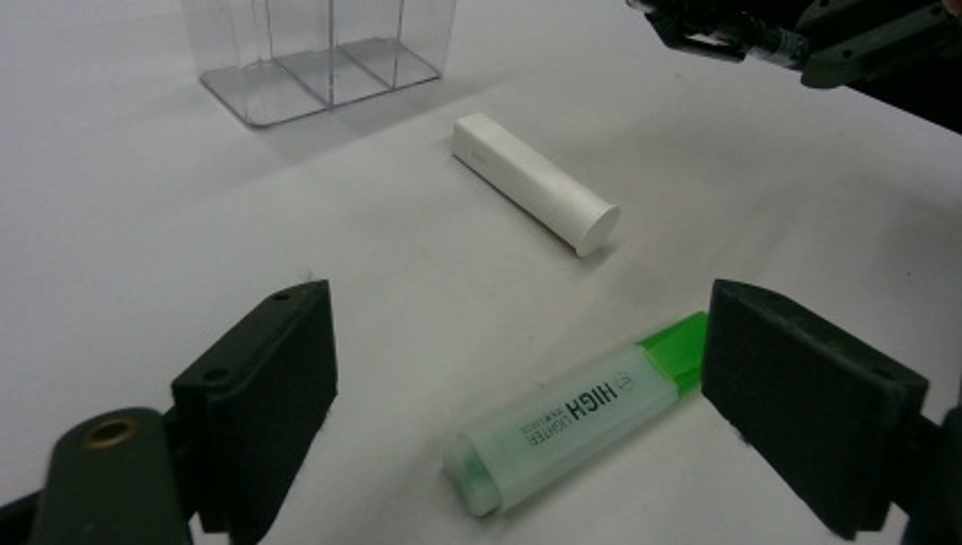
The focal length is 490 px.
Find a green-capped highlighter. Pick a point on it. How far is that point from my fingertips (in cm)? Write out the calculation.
Where the fingertips would meet: pixel (522, 305), depth ~ 11.4 cm
Green-capped highlighter: pixel (525, 443), depth ~ 14.2 cm
Forward = object depth - fingertip depth = 14.2 - 11.4 = 2.8 cm
Right of the fingertips ~ 0.3 cm
Down from the fingertips ~ 4.2 cm
Total distance = sqrt(forward**2 + right**2 + down**2) = sqrt(2.8**2 + 0.3**2 + 4.2**2) = 5.1 cm
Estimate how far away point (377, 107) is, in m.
0.27
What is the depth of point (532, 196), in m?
0.22
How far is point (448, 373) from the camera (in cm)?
16.8
